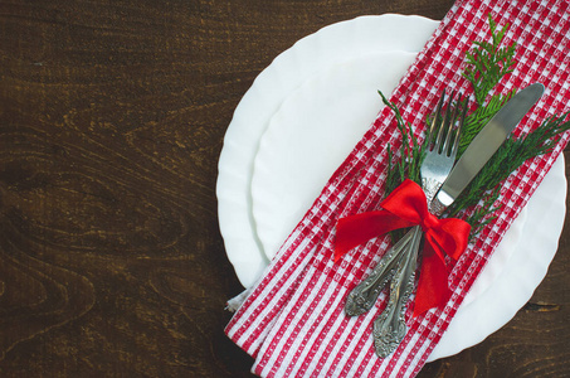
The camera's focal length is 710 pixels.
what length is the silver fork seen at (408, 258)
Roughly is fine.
roughly 20 centimetres
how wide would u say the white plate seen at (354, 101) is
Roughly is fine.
roughly 27 centimetres
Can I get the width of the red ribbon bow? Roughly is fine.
roughly 9 centimetres
